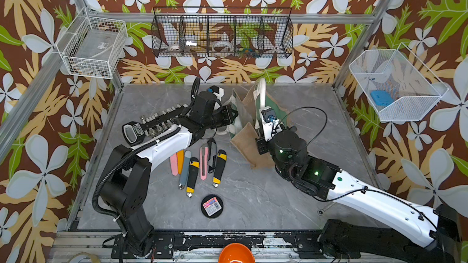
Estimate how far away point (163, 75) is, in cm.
122.7
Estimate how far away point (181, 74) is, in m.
1.216
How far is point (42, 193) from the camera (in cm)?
70.6
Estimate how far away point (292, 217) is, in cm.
81.9
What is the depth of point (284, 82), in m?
1.270
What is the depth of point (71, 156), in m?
0.864
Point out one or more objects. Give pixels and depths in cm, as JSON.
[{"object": "small black yellow utility knife", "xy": [221, 156], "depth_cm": 94.7}, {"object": "slim pink utility knife", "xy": [203, 150], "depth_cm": 96.6}, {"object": "round black tin", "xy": [211, 206], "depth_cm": 82.1}]
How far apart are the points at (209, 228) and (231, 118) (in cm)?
39.7
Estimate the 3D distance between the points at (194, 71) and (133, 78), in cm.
34.1
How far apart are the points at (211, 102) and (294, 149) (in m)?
0.287
